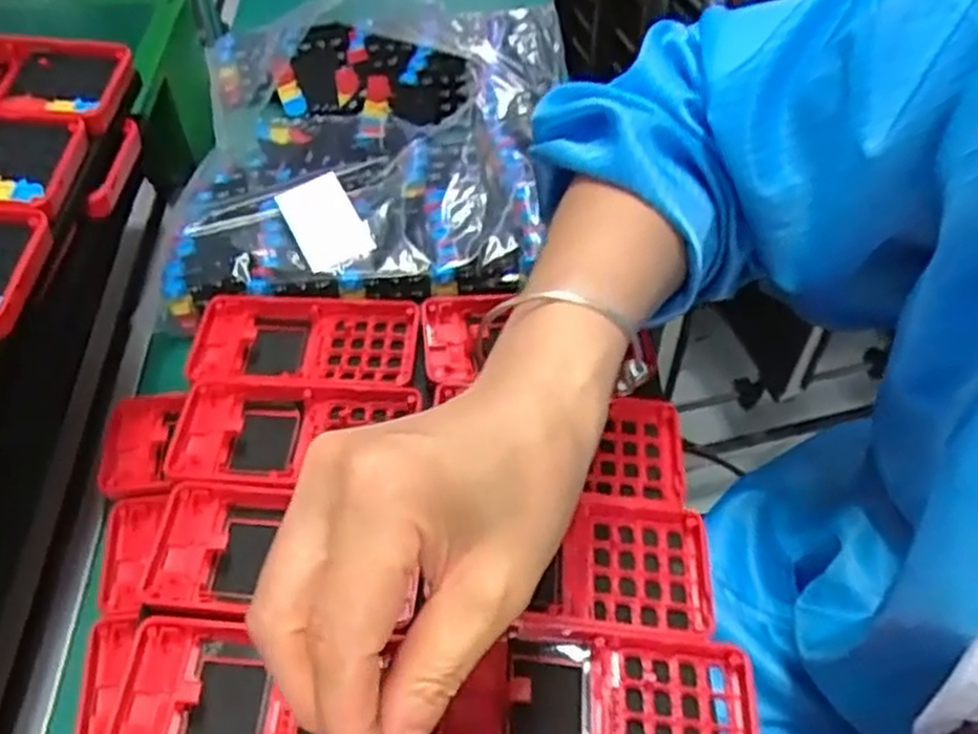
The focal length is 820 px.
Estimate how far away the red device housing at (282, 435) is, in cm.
41.2
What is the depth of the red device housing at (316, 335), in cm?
45.1
